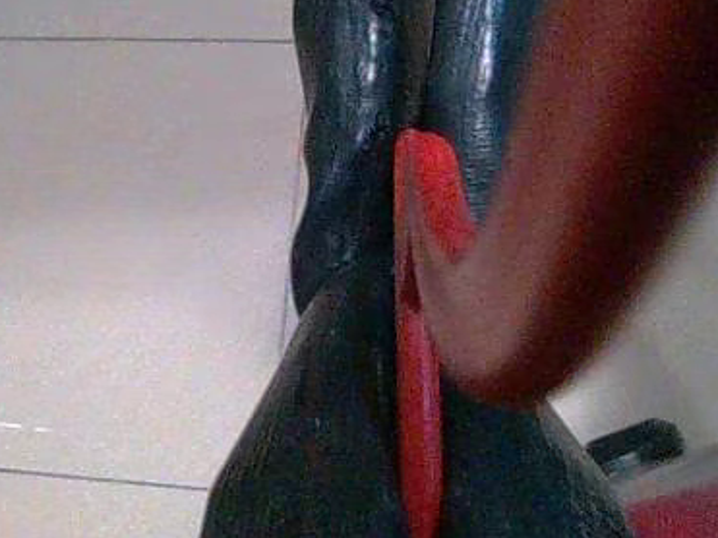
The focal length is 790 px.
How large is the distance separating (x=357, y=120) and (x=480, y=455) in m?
0.045

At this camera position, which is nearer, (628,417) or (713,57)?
(713,57)

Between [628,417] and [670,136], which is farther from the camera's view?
[628,417]

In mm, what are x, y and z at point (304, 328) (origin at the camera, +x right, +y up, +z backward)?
(-5, -6, -75)

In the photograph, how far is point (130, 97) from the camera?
90.9cm

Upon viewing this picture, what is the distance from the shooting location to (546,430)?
65 millimetres

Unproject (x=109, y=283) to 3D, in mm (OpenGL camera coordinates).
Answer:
(-277, -18, -857)

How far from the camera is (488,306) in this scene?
0.062 metres

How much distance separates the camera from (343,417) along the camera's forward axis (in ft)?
0.208

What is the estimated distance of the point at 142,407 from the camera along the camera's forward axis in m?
0.824

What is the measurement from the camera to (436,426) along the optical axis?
6.4cm

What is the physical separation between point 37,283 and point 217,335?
0.714 feet

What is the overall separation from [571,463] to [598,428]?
2.702 feet

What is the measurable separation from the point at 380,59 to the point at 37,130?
2.982 ft

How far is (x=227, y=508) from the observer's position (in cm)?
6.3

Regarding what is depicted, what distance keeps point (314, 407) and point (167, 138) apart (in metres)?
0.874

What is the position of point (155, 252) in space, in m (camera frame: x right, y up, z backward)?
(-0.227, 0.017, -0.862)

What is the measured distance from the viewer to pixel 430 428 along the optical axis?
63 mm

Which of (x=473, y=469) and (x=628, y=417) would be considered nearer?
(x=473, y=469)

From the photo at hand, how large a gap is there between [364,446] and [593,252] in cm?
2.3

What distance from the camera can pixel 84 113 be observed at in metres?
0.908
